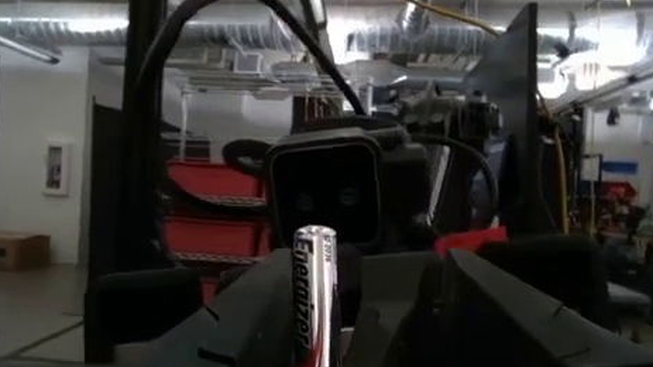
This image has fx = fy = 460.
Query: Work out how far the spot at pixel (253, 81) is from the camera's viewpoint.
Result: I'd estimate 488.0 centimetres.
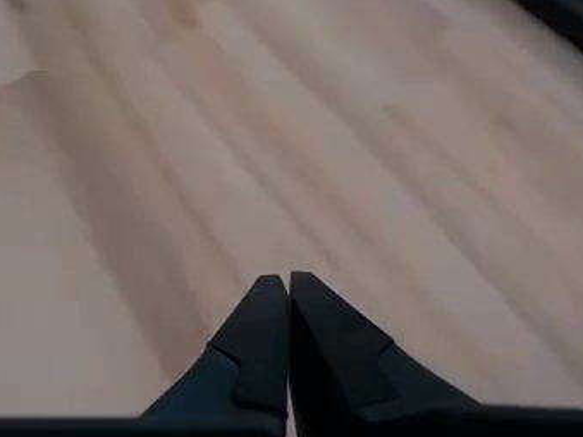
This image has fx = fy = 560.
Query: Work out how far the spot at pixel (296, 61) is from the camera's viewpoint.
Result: I'd estimate 32.0 centimetres.
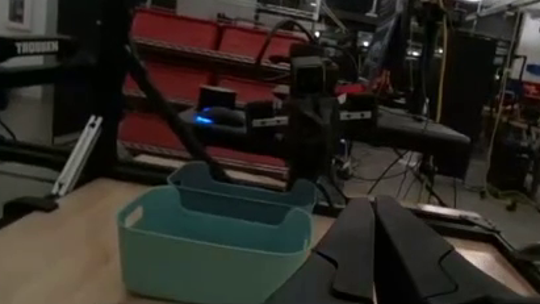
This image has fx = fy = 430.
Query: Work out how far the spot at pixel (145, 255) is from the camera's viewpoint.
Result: I'd estimate 42.6 centimetres.
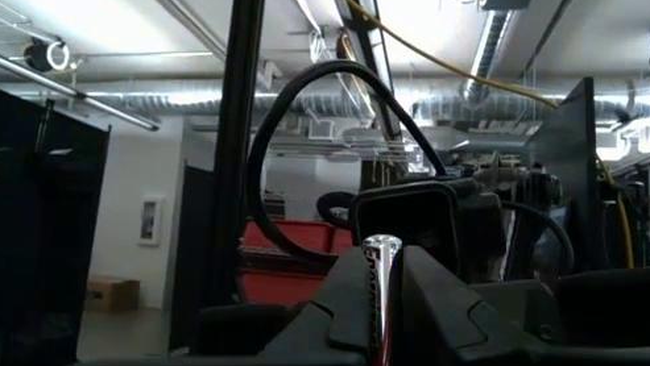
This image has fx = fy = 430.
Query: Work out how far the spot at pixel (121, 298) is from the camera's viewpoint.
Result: I'd estimate 474.3 centimetres.
